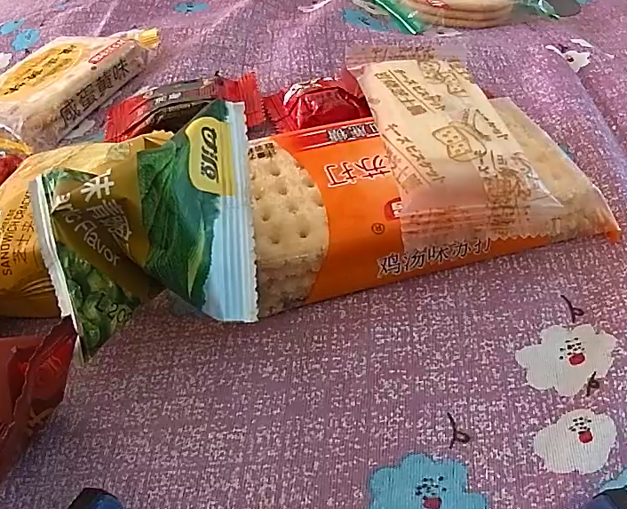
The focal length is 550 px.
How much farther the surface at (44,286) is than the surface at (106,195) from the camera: 2.7 cm.
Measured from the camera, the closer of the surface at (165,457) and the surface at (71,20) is the surface at (165,457).
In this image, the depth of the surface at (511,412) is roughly 12.0 cm.
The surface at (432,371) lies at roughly 13.1 cm from the camera.
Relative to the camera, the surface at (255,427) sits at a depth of 12.3 cm.
